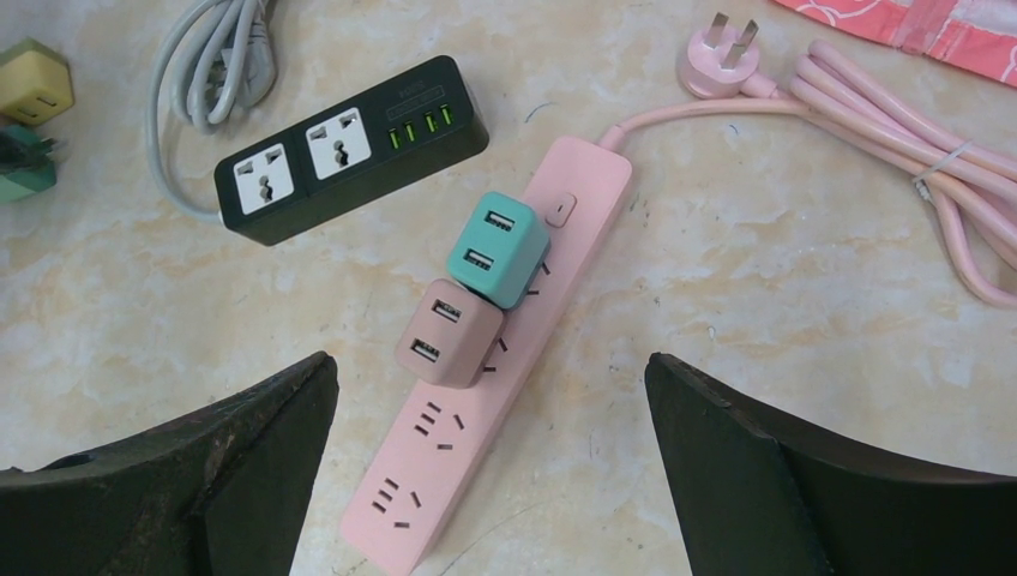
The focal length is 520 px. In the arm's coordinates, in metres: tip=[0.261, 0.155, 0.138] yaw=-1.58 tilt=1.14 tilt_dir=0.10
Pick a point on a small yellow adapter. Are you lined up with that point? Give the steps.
Small yellow adapter: at (36, 96)
Spot straight below the gripper: (555, 392)
Offset right in the picture ≈ -0.363 m
Offset up in the picture ≈ 0.208 m
Picture right, in the arm's axes = (cos(yaw), sin(yaw)) = (cos(-1.58), sin(-1.58)) = (-0.009, -1.000)
Picture up, in the arm's axes = (-sin(yaw), cos(yaw)) = (1.000, -0.009)
Move = offset right × picture right + offset up × picture up = -0.363 × (-0.009, -1.000) + 0.208 × (1.000, -0.009) = (0.211, 0.361) m
New position = tip + move = (0.261, 0.155) + (0.211, 0.361) = (0.472, 0.516) m
Length of the move = √(0.211² + 0.361²) = 0.418 m
Lined up (within 0.02 m)? 0.418 ≥ 0.02, so no
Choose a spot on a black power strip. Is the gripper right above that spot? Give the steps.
Black power strip: at (393, 135)
Spot straight below the gripper: (555, 392)
Offset right in the picture ≈ -0.081 m
Offset up in the picture ≈ 0.137 m
Picture right, in the arm's axes = (cos(yaw), sin(yaw)) = (cos(-1.58), sin(-1.58)) = (-0.009, -1.000)
Picture up, in the arm's axes = (-sin(yaw), cos(yaw)) = (1.000, -0.009)
Move = offset right × picture right + offset up × picture up = -0.081 × (-0.009, -1.000) + 0.137 × (1.000, -0.009) = (0.138, 0.080) m
New position = tip + move = (0.261, 0.155) + (0.138, 0.080) = (0.399, 0.235) m
Length of the move = √(0.138² + 0.080²) = 0.160 m
Lined up (within 0.02 m)? 0.160 ≥ 0.02, so no
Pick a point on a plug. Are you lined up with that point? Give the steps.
Plug: at (503, 245)
Spot straight below the gripper: (555, 392)
Offset right in the picture ≈ -0.009 m
Offset up in the picture ≈ 0.053 m
Picture right, in the arm's axes = (cos(yaw), sin(yaw)) = (cos(-1.58), sin(-1.58)) = (-0.009, -1.000)
Picture up, in the arm's axes = (-sin(yaw), cos(yaw)) = (1.000, -0.009)
Move = offset right × picture right + offset up × picture up = -0.009 × (-0.009, -1.000) + 0.053 × (1.000, -0.009) = (0.053, 0.009) m
New position = tip + move = (0.261, 0.155) + (0.053, 0.009) = (0.314, 0.164) m
Length of the move = √(0.053² + 0.009²) = 0.054 m
Lined up (within 0.02 m)? 0.054 ≥ 0.02, so no
